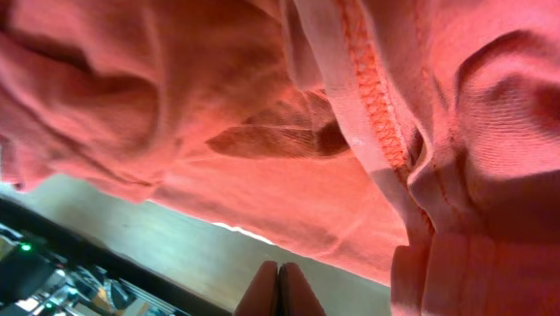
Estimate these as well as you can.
Q: The spot at (321, 245) closer than the spot at (414, 215)?
[A] Yes
[B] No
A: B
Q: The spot at (518, 166) is how far from the camera?
[A] 7 cm
[B] 4 cm
A: A
Q: For the spot at (486, 254) and the spot at (209, 261), which is farther from the camera?
[A] the spot at (486, 254)
[B] the spot at (209, 261)
A: B
Q: Checking: how far is the spot at (276, 82) from my camera right now?
[A] 9 cm
[B] 5 cm
A: A
